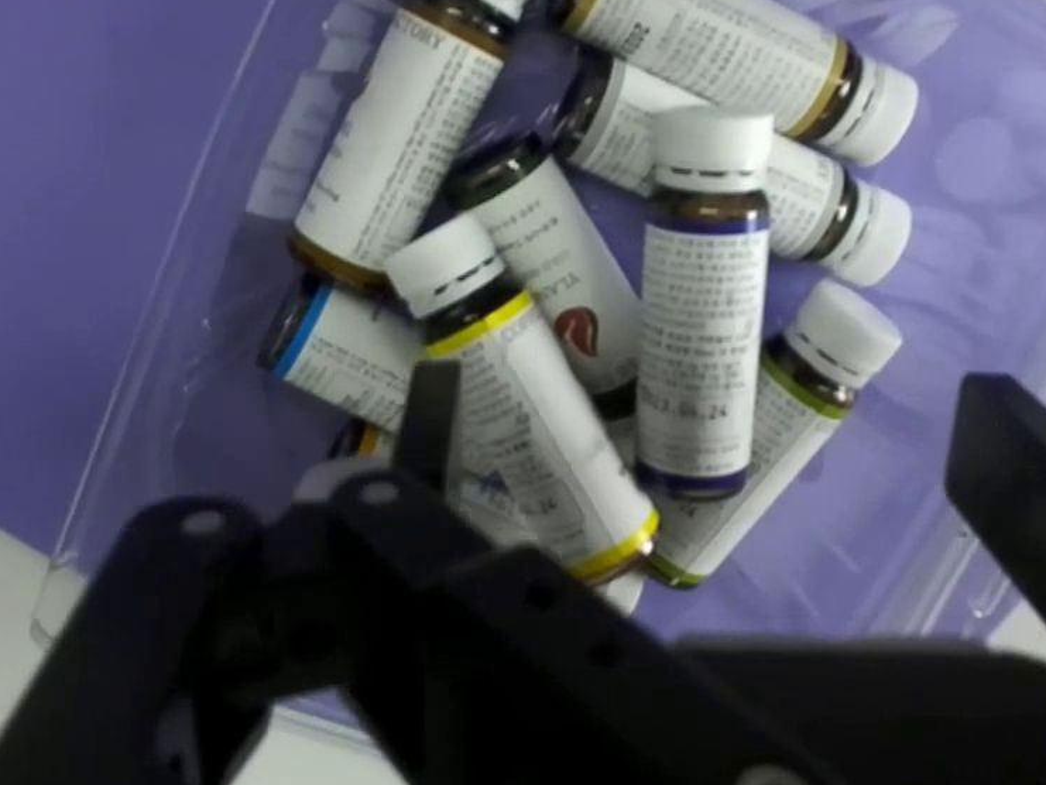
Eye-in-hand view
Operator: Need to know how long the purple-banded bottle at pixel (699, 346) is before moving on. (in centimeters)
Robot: I'd say 8 cm.
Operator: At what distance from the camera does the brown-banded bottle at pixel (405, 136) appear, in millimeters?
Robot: It's roughly 205 mm from the lens.
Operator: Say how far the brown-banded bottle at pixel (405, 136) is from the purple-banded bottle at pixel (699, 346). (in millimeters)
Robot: My estimate is 71 mm.
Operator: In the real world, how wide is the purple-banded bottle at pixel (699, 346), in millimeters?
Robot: I'd put it at 24 mm.
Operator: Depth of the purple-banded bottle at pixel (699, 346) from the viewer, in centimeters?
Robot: I'd estimate 20 cm.
